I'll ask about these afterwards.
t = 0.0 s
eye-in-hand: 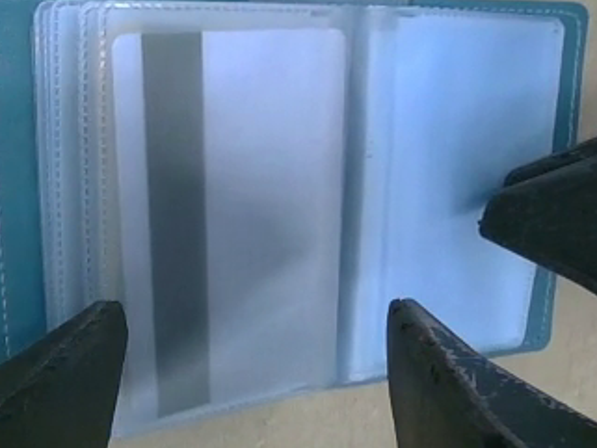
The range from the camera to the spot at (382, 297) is 7.9 in.
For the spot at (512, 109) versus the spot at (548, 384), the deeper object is the spot at (548, 384).
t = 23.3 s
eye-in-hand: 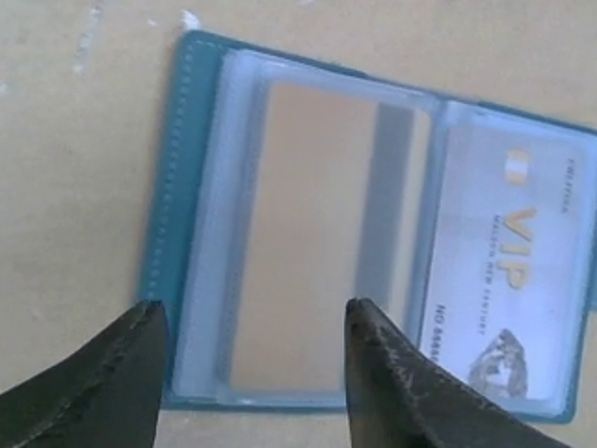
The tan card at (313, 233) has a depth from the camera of 8.3 in.
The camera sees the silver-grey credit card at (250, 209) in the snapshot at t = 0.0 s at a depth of 6.9 in.
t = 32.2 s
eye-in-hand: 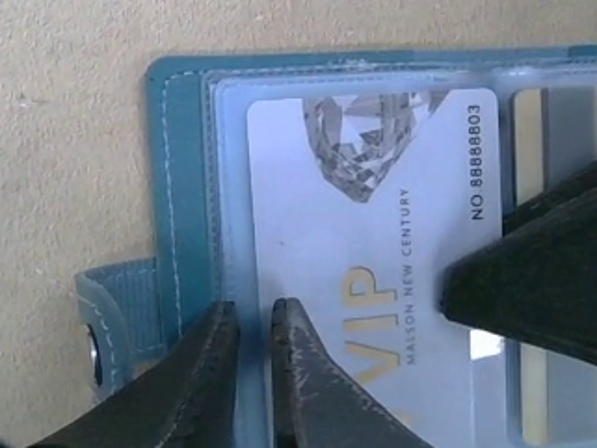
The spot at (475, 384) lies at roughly 6.5 in from the camera.
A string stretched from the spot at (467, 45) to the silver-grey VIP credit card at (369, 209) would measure 1.9 in.
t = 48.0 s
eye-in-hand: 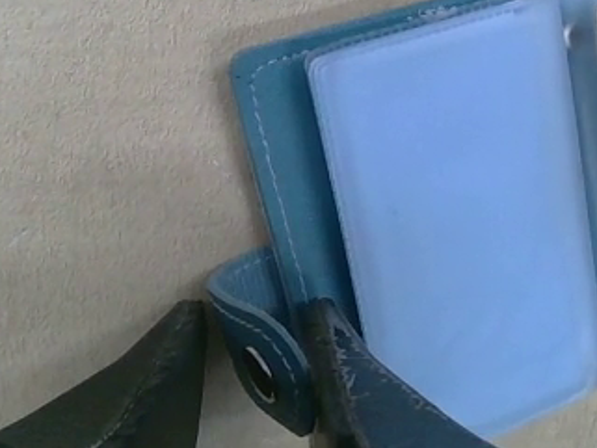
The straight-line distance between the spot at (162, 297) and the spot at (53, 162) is 1.4 in.
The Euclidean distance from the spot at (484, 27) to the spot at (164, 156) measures 2.8 in.
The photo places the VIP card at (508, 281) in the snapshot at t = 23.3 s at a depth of 9.3 in.
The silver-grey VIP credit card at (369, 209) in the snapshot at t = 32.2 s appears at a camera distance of 6.0 in.
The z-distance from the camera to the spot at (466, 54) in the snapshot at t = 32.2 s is 6.6 in.
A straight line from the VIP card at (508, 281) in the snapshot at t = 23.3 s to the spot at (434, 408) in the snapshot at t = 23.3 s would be 6.2 in long.
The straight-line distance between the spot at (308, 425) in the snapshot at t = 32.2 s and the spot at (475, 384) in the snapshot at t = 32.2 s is 3.6 in.
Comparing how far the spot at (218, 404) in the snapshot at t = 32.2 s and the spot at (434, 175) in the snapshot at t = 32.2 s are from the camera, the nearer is the spot at (218, 404) in the snapshot at t = 32.2 s.
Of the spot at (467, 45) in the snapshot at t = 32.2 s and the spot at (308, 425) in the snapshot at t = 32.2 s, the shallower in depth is the spot at (308, 425) in the snapshot at t = 32.2 s.
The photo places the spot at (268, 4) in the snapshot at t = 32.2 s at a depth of 6.0 in.
